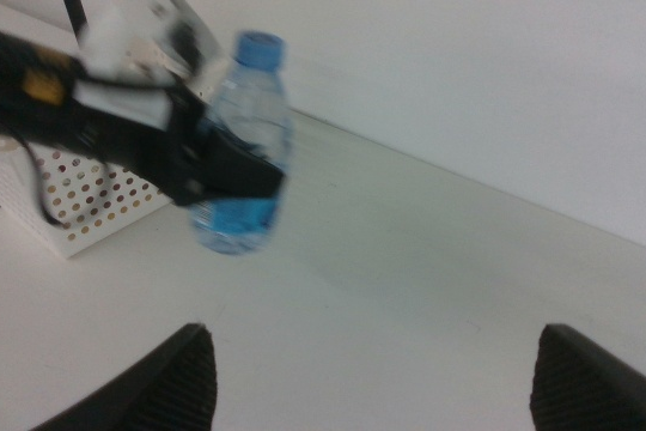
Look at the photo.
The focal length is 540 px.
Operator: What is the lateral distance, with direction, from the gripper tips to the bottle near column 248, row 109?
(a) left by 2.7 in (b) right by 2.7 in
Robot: (a) left by 2.7 in
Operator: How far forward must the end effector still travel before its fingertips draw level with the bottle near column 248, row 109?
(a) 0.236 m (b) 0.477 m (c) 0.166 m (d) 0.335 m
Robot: (a) 0.236 m
